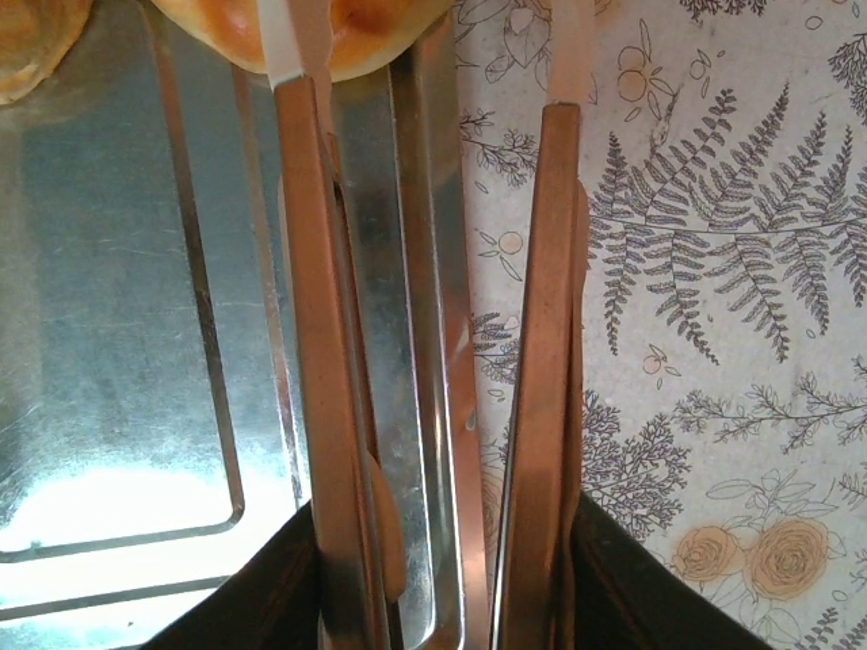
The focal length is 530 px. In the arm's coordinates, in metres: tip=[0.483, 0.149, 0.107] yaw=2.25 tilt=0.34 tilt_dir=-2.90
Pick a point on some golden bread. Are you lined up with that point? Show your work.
Golden bread: pixel (359, 34)
Where the gripper would land: (405, 379)
Gap right in the image ≈ -0.012 m
Gap up in the image ≈ 0.104 m
Image right, in the arm's axes = (cos(yaw), sin(yaw)) = (cos(2.25), sin(2.25)) = (-0.628, 0.778)
Image up, in the arm's axes = (-sin(yaw), cos(yaw)) = (-0.778, -0.628)
Move = gap right × image right + gap up × image up = -0.012 × (-0.628, 0.778) + 0.104 × (-0.778, -0.628) = (-0.073, -0.075) m
Goal = tip + move = (0.483, 0.149) + (-0.073, -0.075) = (0.410, 0.074) m
Length of the move = √((-0.073)² + (-0.075)²) = 0.105 m
Lined up (within 0.02 m)? 0.105 ≥ 0.02, so no
